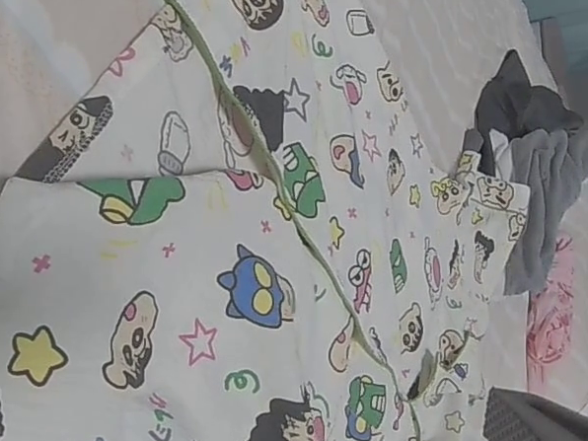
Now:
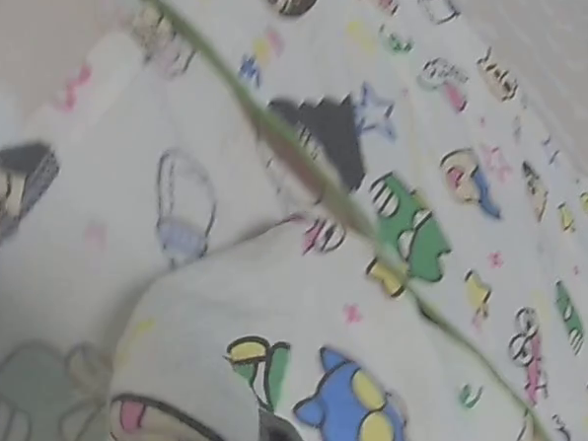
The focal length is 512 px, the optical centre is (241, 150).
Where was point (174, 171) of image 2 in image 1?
[171, 123]
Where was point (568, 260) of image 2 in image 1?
[407, 226]
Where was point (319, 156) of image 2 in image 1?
[256, 125]
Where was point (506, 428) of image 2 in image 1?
[336, 321]
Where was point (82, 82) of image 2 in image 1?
[128, 59]
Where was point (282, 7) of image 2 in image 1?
[252, 20]
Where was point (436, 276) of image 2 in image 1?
[312, 215]
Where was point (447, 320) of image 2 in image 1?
[312, 243]
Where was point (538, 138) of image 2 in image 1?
[408, 134]
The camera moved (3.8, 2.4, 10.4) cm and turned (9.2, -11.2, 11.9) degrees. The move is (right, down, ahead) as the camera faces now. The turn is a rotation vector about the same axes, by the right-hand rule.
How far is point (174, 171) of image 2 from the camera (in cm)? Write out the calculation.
In image 1: (171, 123)
Lens distortion: small
Corrected for the turn = (171, 123) rotated by (-9.2, 11.2, -11.9) degrees = (275, 210)
Disparity in x = 275 - 174 = 101 px
Pixels from centre = 275 - 241 = 34 px
Depth = (focal length × move right - pixels from centre × move ahead) / disparity = (512 × 3.8 - 34 × 10.4) / 101 = (1945.6 - 353.6) / 101 = 1592 / 101 = 15.8 cm
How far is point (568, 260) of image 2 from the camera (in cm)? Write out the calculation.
In image 1: (407, 226)
Lens distortion: too large to triangulate
Depth ≈ 31.8 cm
